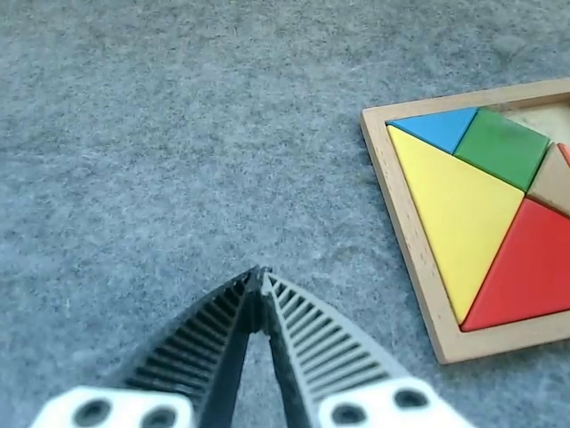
Query: Let me know the depth of the green square at (502,147).
Result: 187 mm
Query: i need the depth for the wooden tray at (417,267)
Result: 164 mm
Query: Estimate the camera's range to the surface at (402,97).
Result: 213 mm
Query: What's the spatial distance between the surface at (419,168) and the wooden tray at (417,267)?
Result: 47 mm
Query: Which of the two, the red triangle at (525,276) or the grey carpet at (134,133), is further from the camera?
Result: The grey carpet
Query: Looking at this photo, what's the depth of the surface at (419,168)?
Result: 183 mm
